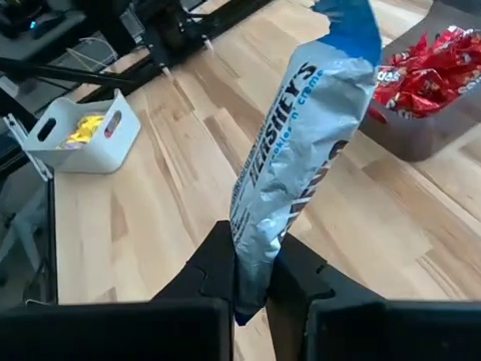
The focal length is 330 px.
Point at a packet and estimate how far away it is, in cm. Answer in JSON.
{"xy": [315, 114], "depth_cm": 7.3}
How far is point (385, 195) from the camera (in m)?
0.365
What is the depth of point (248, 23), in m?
0.688
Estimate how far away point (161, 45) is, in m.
0.693
